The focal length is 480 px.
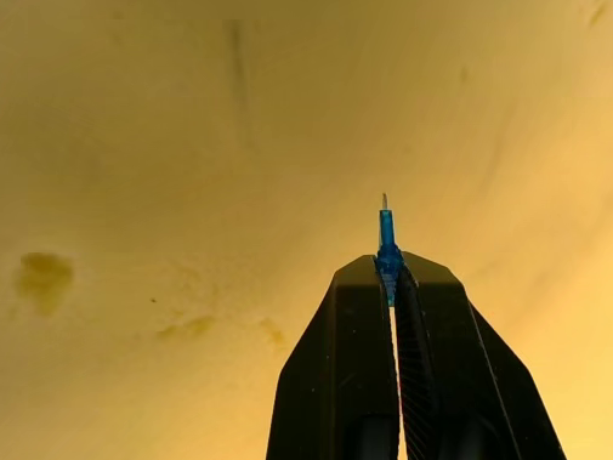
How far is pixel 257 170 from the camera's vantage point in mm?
114

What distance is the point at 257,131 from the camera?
112 mm

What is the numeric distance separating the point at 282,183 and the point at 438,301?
0.055 m

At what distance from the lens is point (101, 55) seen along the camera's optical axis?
0.328 ft

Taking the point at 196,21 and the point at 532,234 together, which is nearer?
the point at 196,21

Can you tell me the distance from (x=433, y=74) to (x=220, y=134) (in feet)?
0.191

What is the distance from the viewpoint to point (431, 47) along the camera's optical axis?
0.402 ft

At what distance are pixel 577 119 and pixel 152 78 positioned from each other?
123 millimetres

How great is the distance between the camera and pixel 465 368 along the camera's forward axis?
64 mm

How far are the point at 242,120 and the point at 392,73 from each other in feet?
0.133

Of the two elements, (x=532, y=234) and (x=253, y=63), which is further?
(x=532, y=234)

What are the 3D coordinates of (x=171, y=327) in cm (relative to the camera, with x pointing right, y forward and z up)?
(-3.2, 11.4, -2.3)

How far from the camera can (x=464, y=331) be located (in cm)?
6.8

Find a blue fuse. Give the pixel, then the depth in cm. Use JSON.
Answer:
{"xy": [386, 238], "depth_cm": 10.1}

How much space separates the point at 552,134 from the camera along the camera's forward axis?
0.461 ft

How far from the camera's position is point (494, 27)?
5.03 inches

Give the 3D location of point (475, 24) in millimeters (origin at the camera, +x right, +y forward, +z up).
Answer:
(46, 126, 55)

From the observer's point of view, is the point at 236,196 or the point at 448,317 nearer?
the point at 448,317
